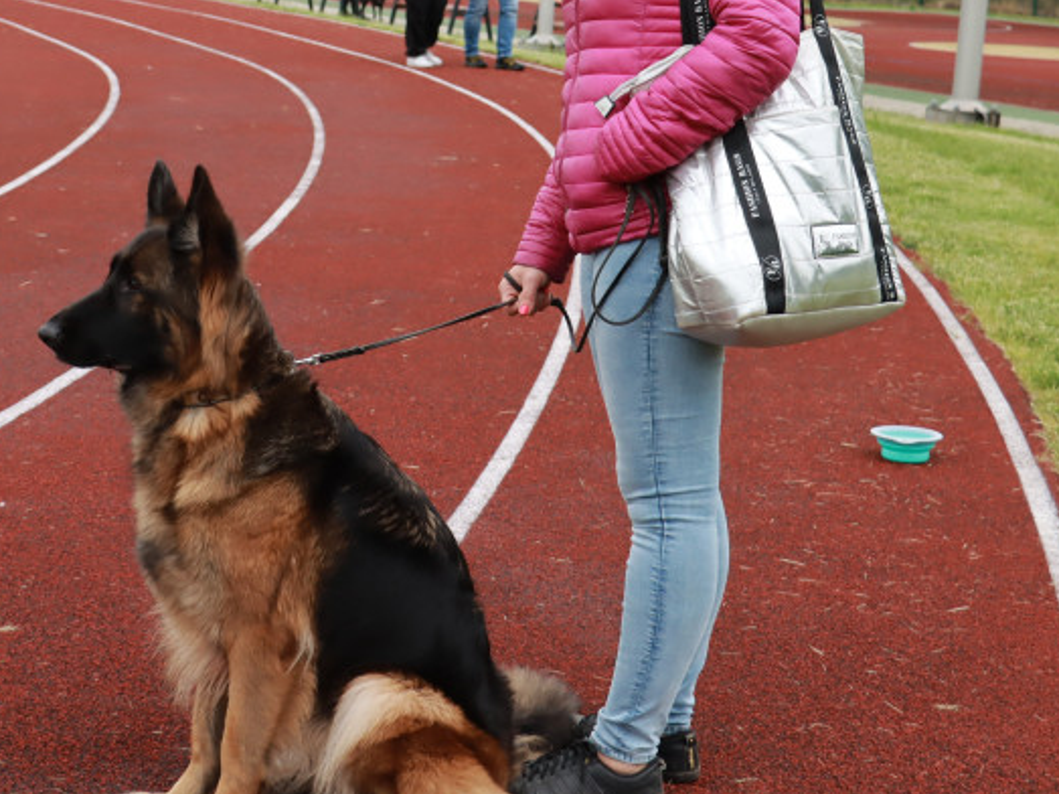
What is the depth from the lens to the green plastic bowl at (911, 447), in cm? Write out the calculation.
Edges: (870, 431), (942, 438)
Actual span across the view ≈ 28.0 cm
Apparent span = √((942 - 870)² + (438 - 431)²) = 72 px
Focal length ≈ 1680 px
Distance = focal length · actual span / apparent span = 1680 · 28.0 / 72 = 653.3 cm
